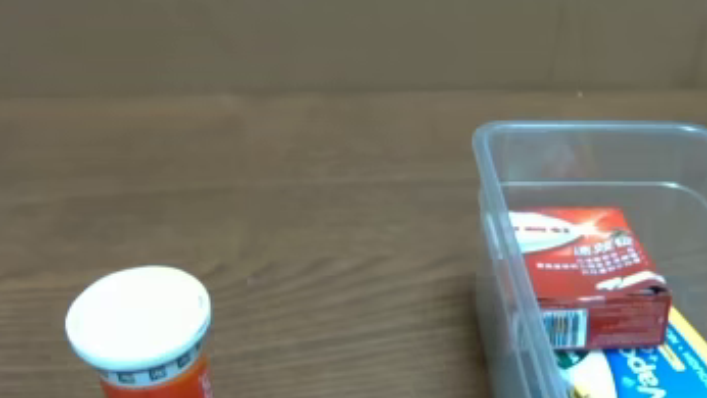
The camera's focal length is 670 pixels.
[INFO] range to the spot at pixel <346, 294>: 38.0 cm.
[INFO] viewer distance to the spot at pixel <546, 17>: 58.9 cm.
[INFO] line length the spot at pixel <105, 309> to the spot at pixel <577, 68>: 54.3 cm.
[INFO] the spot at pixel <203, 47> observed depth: 59.0 cm.
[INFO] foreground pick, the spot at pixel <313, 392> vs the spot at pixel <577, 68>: The spot at pixel <313, 392>.
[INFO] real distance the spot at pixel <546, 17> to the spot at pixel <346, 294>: 34.8 cm.
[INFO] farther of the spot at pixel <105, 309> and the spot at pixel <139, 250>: The spot at pixel <139, 250>.
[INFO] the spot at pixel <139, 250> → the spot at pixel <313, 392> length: 16.1 cm.
